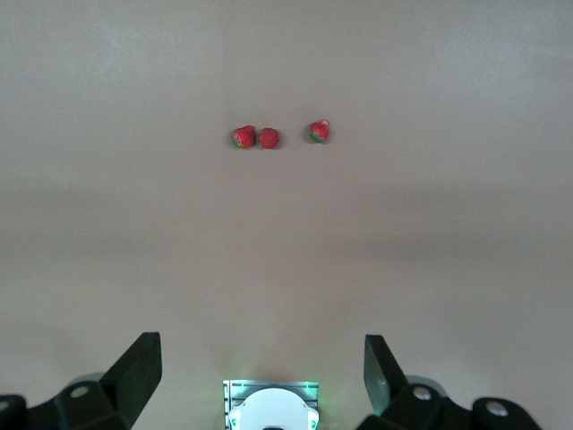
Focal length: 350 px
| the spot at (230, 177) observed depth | 57.9 cm |
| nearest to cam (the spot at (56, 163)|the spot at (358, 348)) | the spot at (56, 163) |
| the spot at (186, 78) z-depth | 52.9 cm |
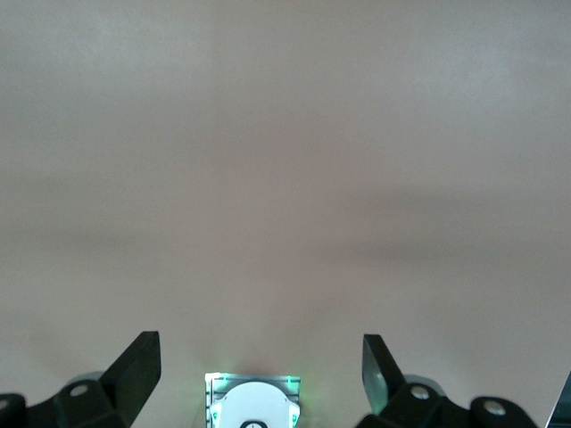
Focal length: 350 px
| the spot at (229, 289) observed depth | 64.6 cm |
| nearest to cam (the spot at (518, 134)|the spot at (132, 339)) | the spot at (518, 134) |
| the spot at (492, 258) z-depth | 64.2 cm |
